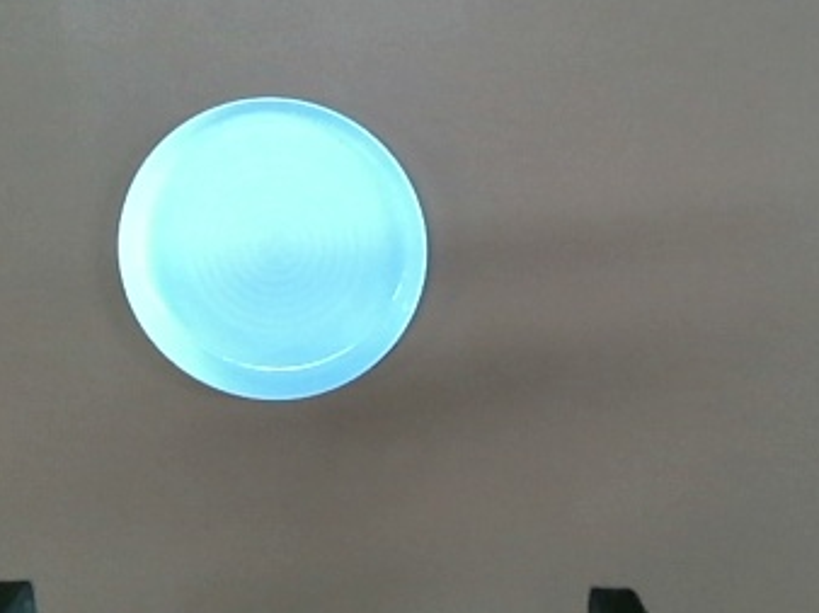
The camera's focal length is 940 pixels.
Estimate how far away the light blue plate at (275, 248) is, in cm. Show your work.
True size: about 18.7 cm
Edge pixels: (117, 249), (427, 249)
Size in the image = 427 - 117 = 310 px
Distance = focal length * true size / size in the image = 940 * 18.7 / 310 = 56.7 cm
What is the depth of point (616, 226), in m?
0.581
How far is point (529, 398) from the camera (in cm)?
60.3
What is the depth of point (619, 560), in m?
0.627
